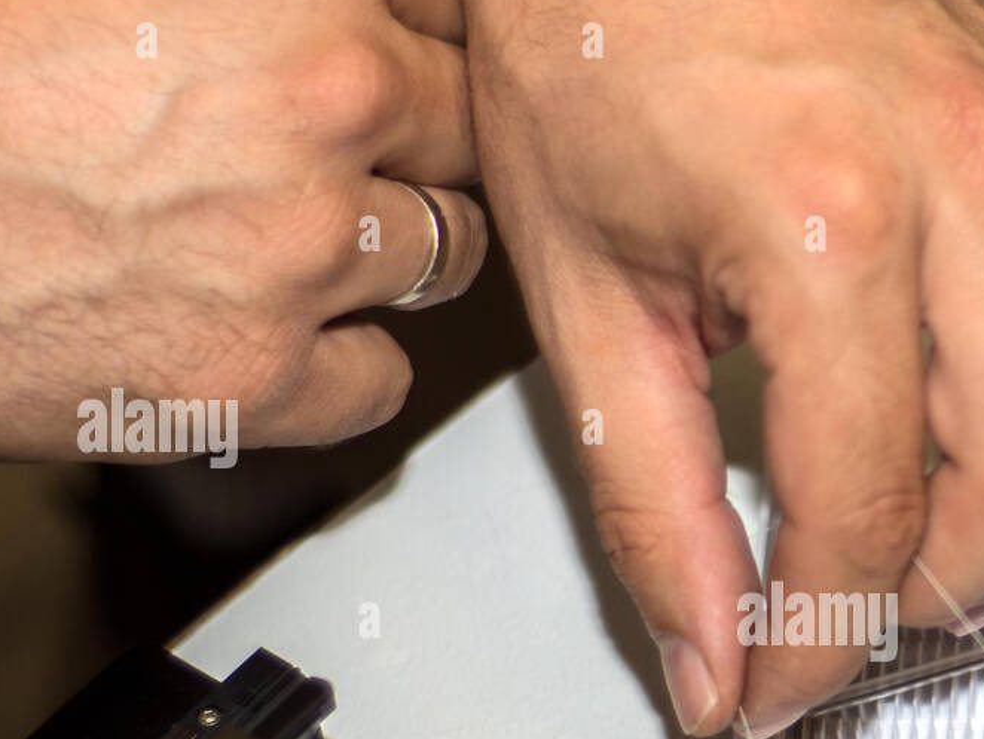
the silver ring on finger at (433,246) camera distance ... 50 centimeters
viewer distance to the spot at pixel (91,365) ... 48 centimeters
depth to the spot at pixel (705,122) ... 43 centimeters
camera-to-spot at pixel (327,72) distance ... 47 centimeters
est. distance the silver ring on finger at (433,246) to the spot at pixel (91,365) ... 6 centimeters
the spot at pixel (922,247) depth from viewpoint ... 43 centimeters
